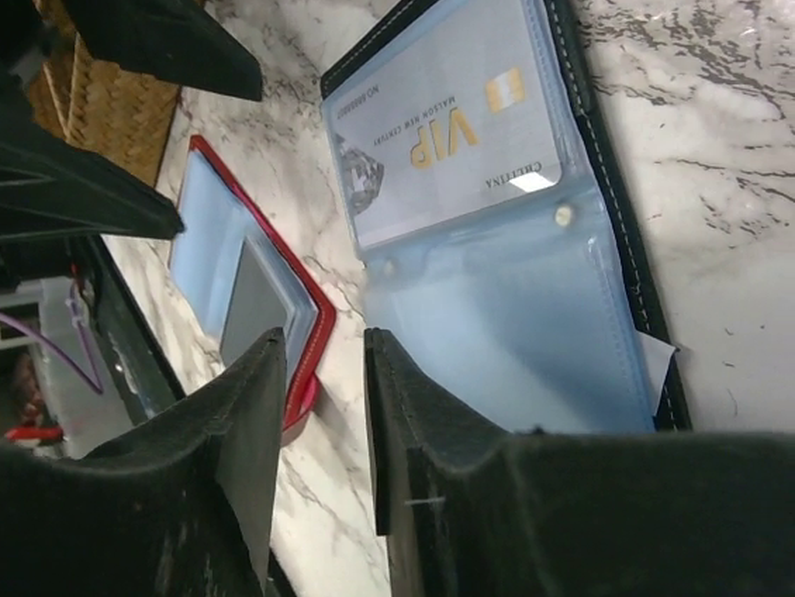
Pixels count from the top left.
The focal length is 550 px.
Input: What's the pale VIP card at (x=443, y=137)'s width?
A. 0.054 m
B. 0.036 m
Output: A.
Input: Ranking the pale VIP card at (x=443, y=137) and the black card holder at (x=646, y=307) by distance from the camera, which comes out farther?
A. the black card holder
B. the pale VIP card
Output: B.
